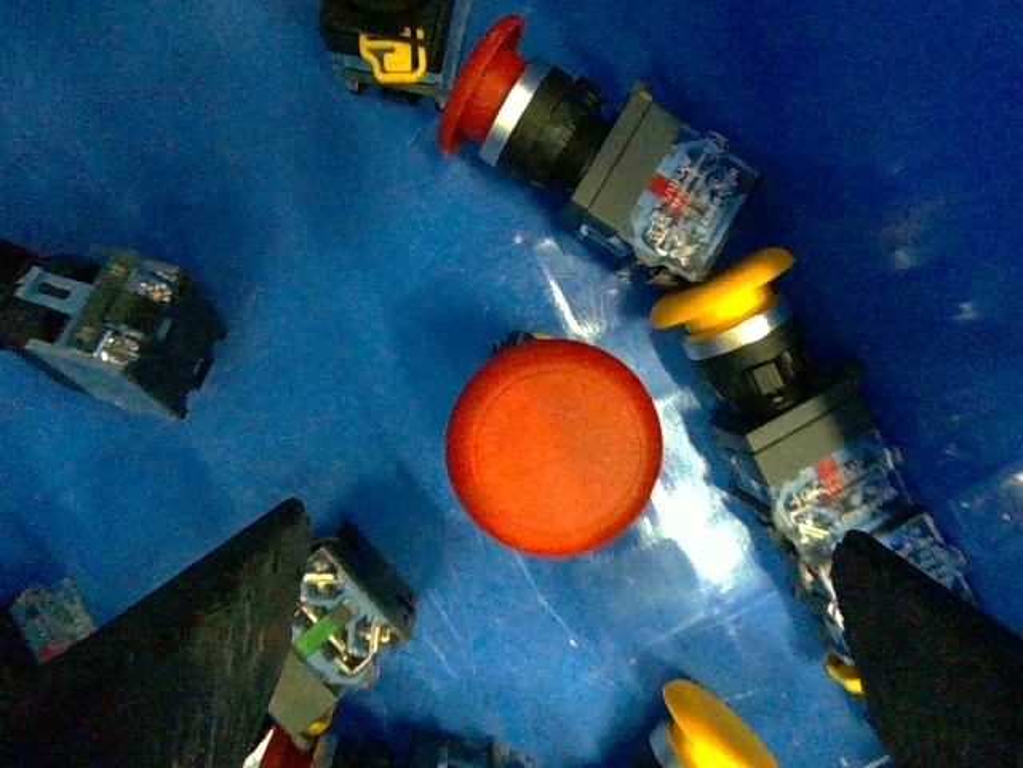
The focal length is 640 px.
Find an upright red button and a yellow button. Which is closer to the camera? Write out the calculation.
Upright red button: pixel (553, 444), depth ≈ 10.5 cm
Yellow button: pixel (729, 301), depth ≈ 14.7 cm
Depths: 10.5 < 14.7
Answer: upright red button
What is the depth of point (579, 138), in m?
0.149
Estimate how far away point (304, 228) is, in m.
0.174
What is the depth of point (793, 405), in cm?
15.4
